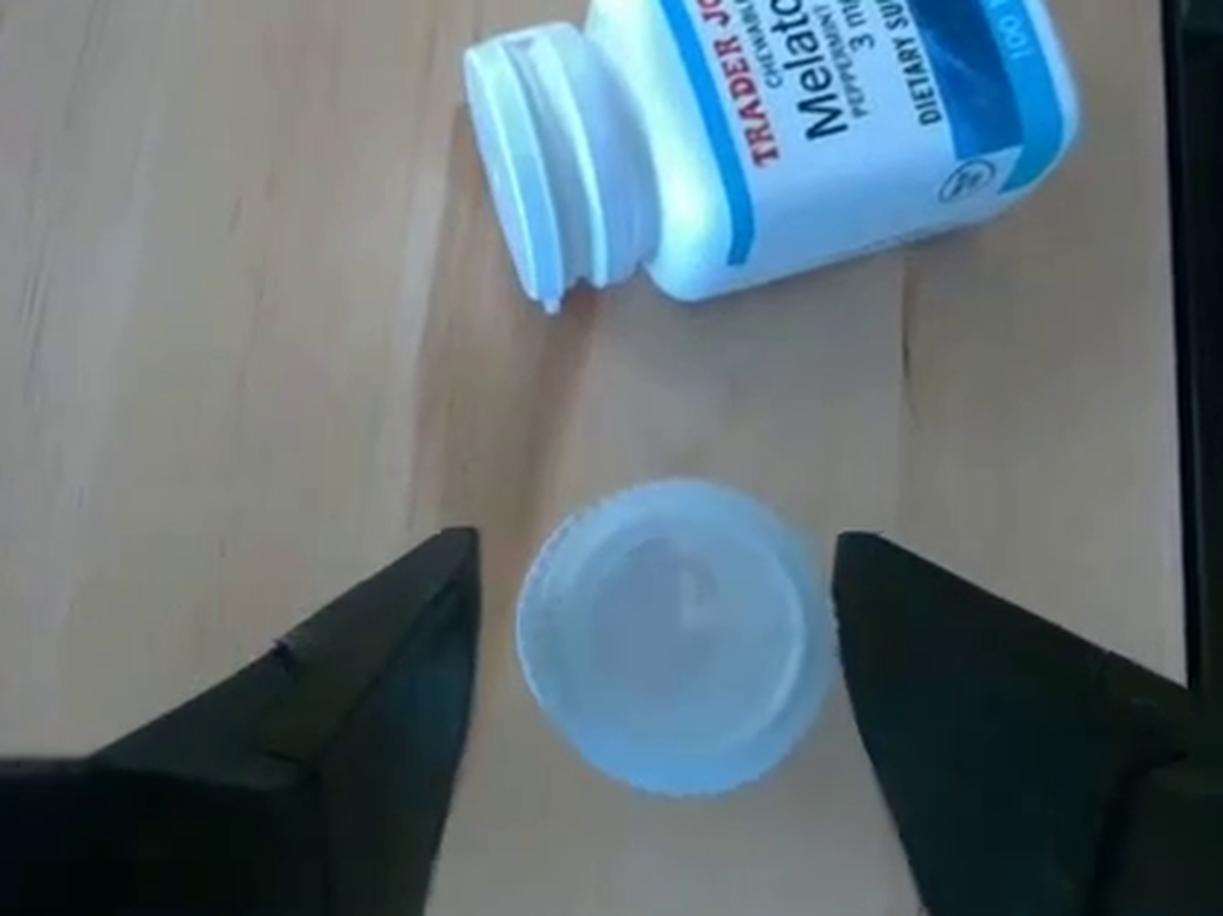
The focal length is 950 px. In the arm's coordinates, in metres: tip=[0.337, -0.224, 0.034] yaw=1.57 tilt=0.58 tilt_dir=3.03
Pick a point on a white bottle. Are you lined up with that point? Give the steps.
White bottle: at (804, 103)
Spot straight below the gripper: (674, 578)
Offset right in the picture: about 0.020 m
Offset up in the picture: about 0.064 m
Picture right, in the arm's axes = (cos(yaw), sin(yaw)) = (cos(1.57), sin(1.57)) = (0.001, 1.000)
Picture up, in the arm's axes = (-sin(yaw), cos(yaw)) = (-1.000, 0.001)
Move = offset right * picture right + offset up * picture up = 0.020 * (0.001, 1.000) + 0.064 * (-1.000, 0.001) = (-0.064, 0.020) m
New position = tip + move = (0.337, -0.224) + (-0.064, 0.020) = (0.273, -0.204) m
Distance to move = sqrt((-0.064)^2 + 0.020^2) = 0.067 m
Lined up (within 0.02 m)? 0.067 >= 0.02, so no
